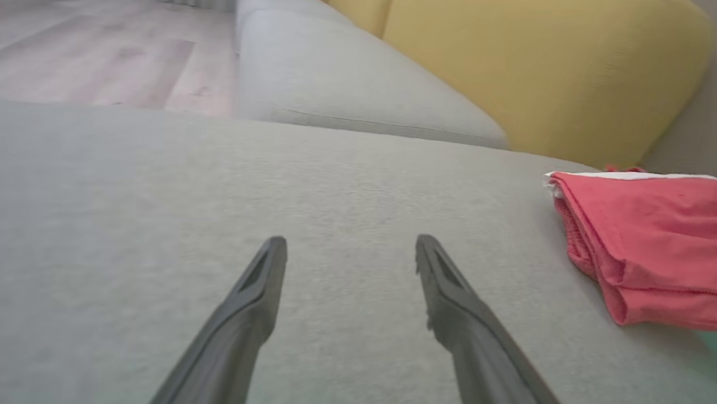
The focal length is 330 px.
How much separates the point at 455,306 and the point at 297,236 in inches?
6.00

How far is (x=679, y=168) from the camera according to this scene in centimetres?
75.2

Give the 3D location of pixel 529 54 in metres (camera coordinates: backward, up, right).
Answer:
(-0.767, 0.338, 0.393)

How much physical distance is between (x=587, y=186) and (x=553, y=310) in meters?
0.136

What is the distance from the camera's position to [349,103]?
605mm

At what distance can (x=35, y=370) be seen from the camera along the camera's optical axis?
0.396ft

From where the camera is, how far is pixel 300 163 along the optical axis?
0.301 metres

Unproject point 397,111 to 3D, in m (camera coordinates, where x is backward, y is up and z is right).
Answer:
(-0.636, 0.172, 0.075)

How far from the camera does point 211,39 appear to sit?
7.072ft

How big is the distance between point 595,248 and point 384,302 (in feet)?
0.592

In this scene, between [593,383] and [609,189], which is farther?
[609,189]

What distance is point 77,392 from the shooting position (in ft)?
0.391

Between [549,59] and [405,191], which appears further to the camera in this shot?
[549,59]

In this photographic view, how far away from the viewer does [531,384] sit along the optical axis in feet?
0.198

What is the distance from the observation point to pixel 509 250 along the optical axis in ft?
0.872

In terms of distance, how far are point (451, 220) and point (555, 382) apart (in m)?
0.136

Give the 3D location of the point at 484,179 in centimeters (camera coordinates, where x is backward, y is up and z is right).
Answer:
(-37.1, 2.4, 14.1)

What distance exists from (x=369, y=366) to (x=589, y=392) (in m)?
0.135

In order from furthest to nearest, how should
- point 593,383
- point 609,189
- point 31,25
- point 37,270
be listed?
point 31,25
point 609,189
point 593,383
point 37,270

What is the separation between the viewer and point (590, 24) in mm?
647

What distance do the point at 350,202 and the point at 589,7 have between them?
0.720m

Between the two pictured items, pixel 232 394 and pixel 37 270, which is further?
pixel 37 270

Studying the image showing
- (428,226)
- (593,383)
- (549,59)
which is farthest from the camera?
(549,59)
